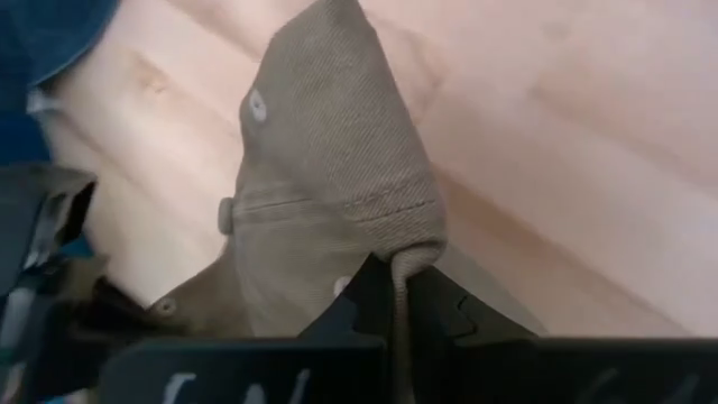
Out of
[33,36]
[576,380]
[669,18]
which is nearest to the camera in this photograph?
[576,380]

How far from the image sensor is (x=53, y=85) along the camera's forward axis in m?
0.314

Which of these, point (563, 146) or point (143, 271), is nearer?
point (563, 146)

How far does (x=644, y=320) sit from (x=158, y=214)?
30.8 cm

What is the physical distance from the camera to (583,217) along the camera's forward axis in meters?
0.159

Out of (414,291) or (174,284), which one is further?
(174,284)

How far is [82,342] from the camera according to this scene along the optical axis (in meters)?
0.128

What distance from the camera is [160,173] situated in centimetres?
27.0

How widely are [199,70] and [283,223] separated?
169mm

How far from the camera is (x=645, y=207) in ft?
0.486

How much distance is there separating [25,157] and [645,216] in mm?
440

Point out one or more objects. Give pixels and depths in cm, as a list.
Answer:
- hat (395,249): 9.8 cm

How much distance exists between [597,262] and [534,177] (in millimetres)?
46

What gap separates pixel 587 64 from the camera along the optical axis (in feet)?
0.489

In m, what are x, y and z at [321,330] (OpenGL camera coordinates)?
(-0.007, -0.021, -0.061)

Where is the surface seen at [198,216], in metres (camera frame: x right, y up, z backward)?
(-0.118, -0.008, -0.260)

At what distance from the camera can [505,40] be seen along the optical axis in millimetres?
160

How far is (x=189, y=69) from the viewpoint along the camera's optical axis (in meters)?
0.241
